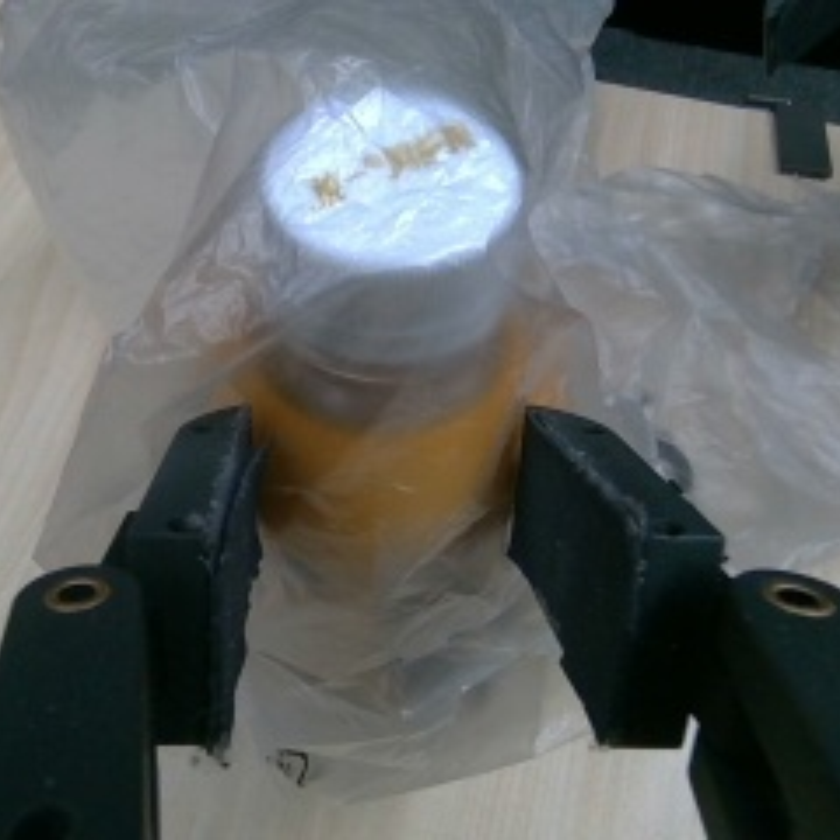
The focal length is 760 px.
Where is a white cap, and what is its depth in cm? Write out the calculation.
Location: (390, 173)
Endpoints: (392, 92), (392, 362)
Size in the image = 362 - 92 = 270 px
True size ≈ 2.6 cm
Distance from the camera = focal length * true size / size in the image = 760 * 2.6 / 270 = 7.3 cm
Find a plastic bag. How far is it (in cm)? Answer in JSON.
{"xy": [341, 239], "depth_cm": 6.8}
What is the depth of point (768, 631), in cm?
6.4
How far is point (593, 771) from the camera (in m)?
0.202
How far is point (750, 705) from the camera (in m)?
0.063
